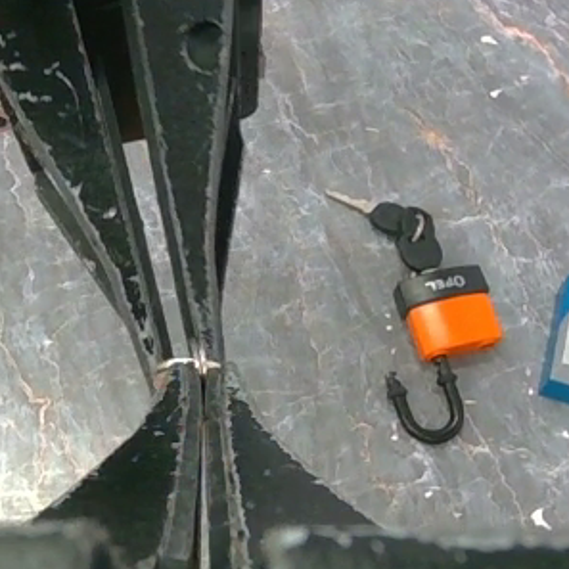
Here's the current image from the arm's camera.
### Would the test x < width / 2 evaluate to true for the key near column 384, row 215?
no

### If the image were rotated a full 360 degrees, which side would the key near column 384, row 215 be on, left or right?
right

